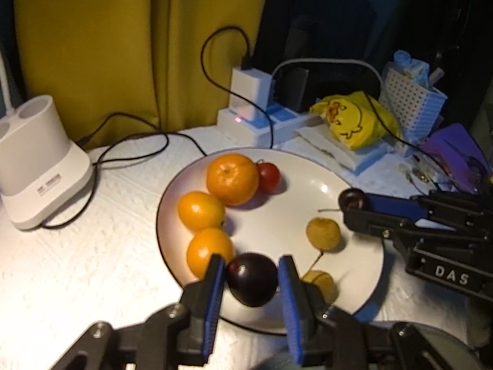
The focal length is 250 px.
[request] Relative to the small red tomato at pixel (x=268, y=172), how far left/right, up/down and forward/back is the orange at pixel (x=231, y=176), using the camera's directions? Report lengths in cm.
[reply] left: 3.1 cm, then down: 0.6 cm, then back: 2.9 cm
[request] The gripper's maximum opening is 6 cm. Is the orange at pixel (x=231, y=176) too wide to go between the fingers?
[reply] no
